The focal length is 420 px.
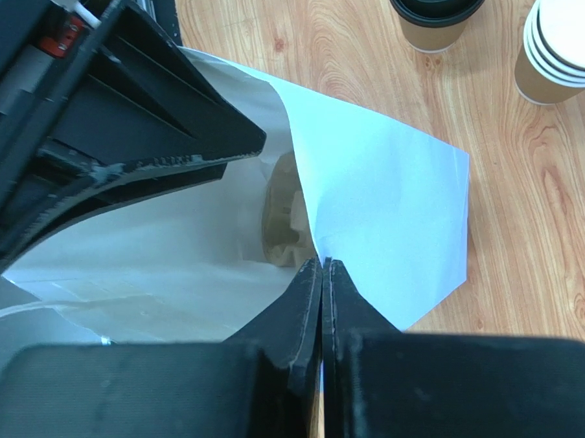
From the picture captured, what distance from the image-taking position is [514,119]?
41.0 centimetres

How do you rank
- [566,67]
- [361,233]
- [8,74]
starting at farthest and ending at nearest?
1. [566,67]
2. [361,233]
3. [8,74]

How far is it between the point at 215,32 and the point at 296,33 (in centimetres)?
9.9

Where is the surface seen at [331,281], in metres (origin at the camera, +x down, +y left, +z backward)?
(0.018, -0.011, -0.118)

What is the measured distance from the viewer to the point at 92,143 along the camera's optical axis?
5.70 inches

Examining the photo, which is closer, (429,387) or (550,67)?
(429,387)

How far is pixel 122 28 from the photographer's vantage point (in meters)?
0.155

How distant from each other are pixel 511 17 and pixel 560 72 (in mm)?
146

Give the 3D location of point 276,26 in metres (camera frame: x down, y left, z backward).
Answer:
(-0.221, 0.018, -0.481)

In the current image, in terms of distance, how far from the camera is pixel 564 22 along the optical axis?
284 millimetres

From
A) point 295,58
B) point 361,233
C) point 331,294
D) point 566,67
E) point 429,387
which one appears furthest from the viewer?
point 295,58

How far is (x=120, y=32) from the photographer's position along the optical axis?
156 mm

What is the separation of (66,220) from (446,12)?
0.327 metres

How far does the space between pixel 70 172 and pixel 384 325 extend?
108 millimetres

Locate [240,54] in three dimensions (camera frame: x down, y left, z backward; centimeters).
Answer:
(-19.1, 5.9, -49.1)

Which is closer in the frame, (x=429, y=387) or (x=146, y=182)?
(x=429, y=387)

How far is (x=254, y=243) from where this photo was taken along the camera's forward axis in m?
0.403

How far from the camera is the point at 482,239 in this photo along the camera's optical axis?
413mm

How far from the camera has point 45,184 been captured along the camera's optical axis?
0.132m

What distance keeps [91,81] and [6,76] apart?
0.024 metres

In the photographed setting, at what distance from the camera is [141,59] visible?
0.162 meters

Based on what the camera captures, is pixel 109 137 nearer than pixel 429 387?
No

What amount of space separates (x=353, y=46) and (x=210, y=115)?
330 millimetres
